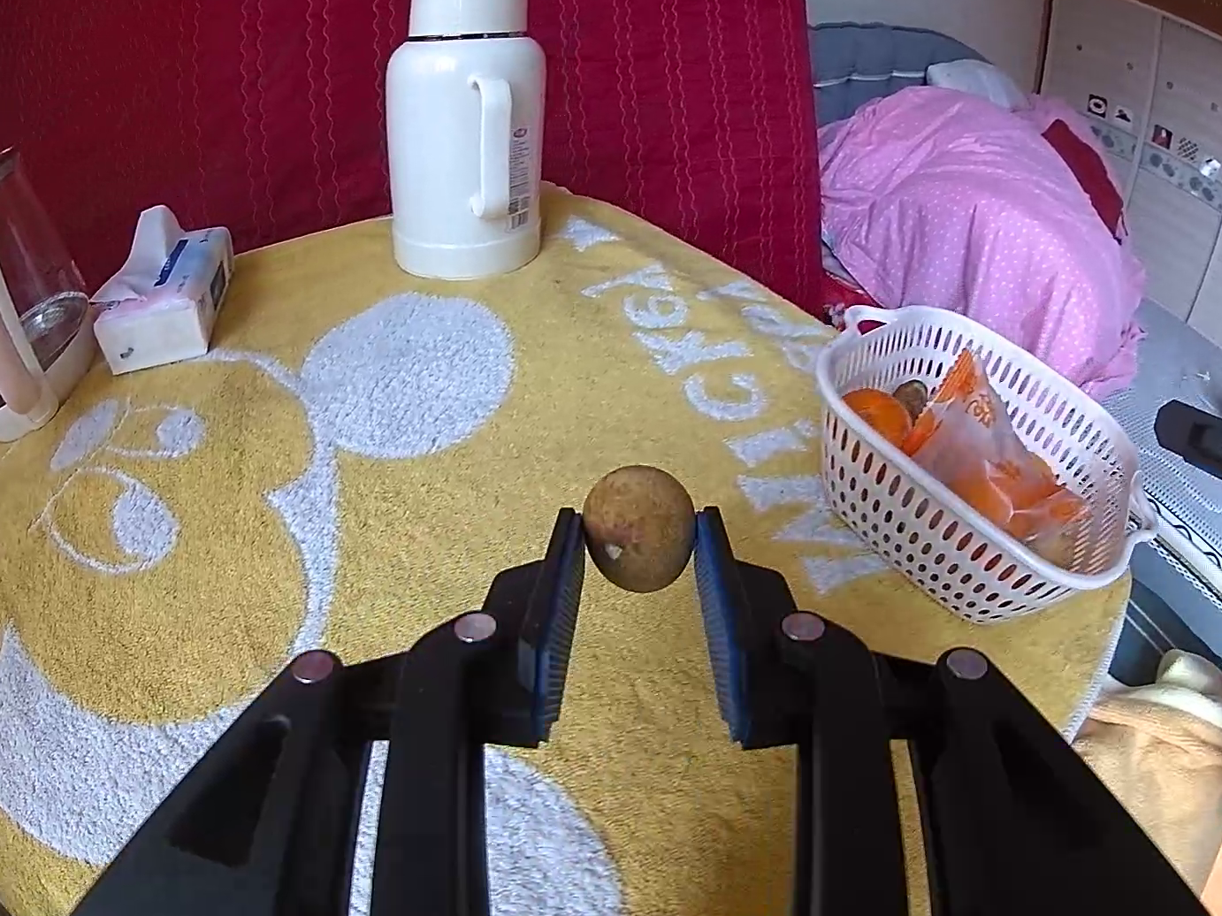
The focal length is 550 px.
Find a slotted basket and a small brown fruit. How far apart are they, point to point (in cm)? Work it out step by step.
Slotted basket: pixel (920, 529), depth: about 17.8 cm
Small brown fruit: pixel (641, 525), depth: about 10.9 cm
Difference across the image: about 10.7 cm
Depth difference = 17.8 - 10.9 = 6.9 cm
Straight-line distance = sqrt(difference across the image^2 + depth difference^2) = sqrt(10.7^2 + 6.9^2) = 12.7 cm
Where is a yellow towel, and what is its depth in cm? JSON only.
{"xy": [376, 441], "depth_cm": 25.0}
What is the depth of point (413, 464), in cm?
24.1
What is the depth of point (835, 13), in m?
1.33
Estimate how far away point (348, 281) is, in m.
0.37
